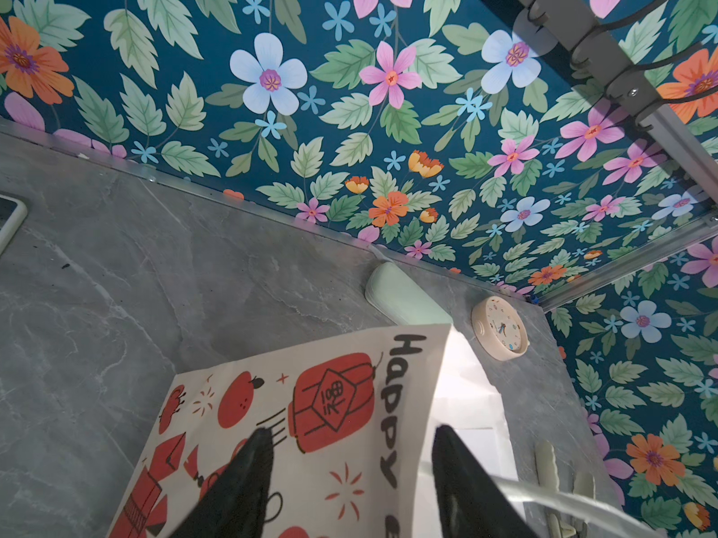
**Tell me: the point at <196, 168> or the point at <62, 415>, which is nearer the camera?**
Of the point at <196, 168> and the point at <62, 415>, the camera is closer to the point at <62, 415>.

**Depth to the point at <402, 187>, please.**
Looking through the camera, the point at <402, 187> is about 51.5 cm away.

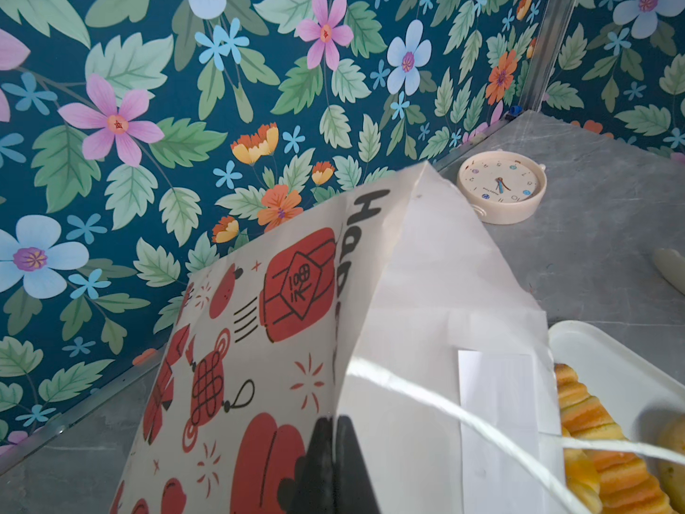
**Tell me: the point at <609, 412> or the point at <580, 285>, which is nearer the camera?**
Of the point at <609, 412> and the point at <580, 285>, the camera is closer to the point at <609, 412>.

**Depth to the point at <631, 398>, please.**
Looking through the camera, the point at <631, 398> is about 31.9 cm away.

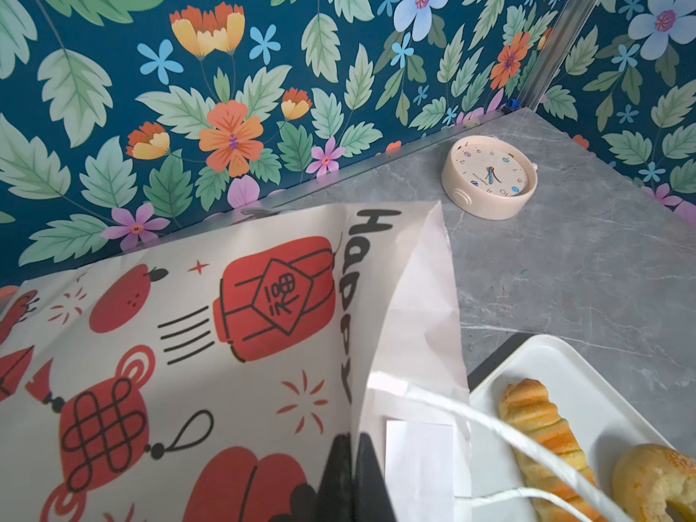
**Tell me: the point at <91, 163> or the point at <624, 353>, which is nearer the camera?**
Of the point at <91, 163> and the point at <624, 353>, the camera is closer to the point at <91, 163>.

**Depth to the point at <678, 174>, please.**
Looking through the camera, the point at <678, 174> is about 53.0 cm away.

